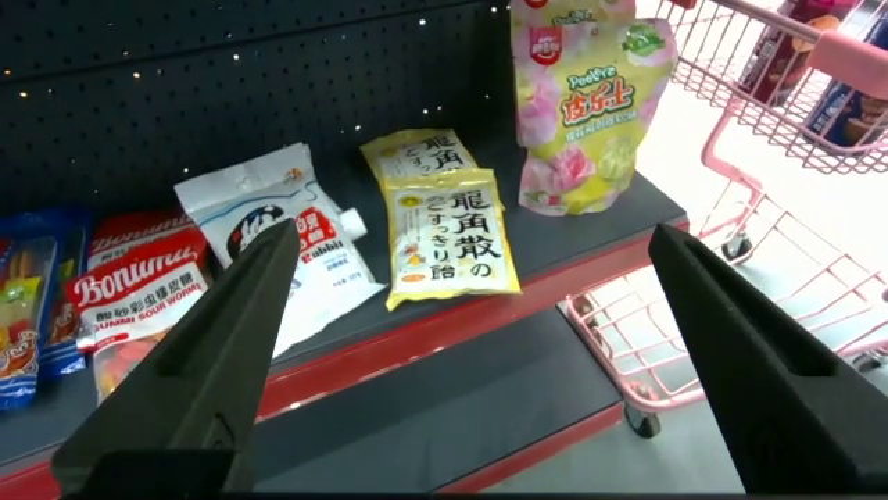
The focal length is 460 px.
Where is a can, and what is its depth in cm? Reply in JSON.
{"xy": [858, 111], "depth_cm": 40.7}
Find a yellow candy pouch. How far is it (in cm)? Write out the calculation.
Position in the image: (448, 243)
Edge pixels: (391, 244), (503, 229)
Size in the image = sqrt((503 - 391)^2 + (244 - 229)^2) = 113 px
Physical size ≈ 12.2 cm
Depth = focal length * physical size / size in the image = 460 * 12.2 / 113 = 49.7 cm
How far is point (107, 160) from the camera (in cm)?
50.1
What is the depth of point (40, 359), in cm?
39.4
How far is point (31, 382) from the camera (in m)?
0.370
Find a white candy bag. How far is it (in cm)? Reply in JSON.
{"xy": [239, 199], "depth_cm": 48.4}
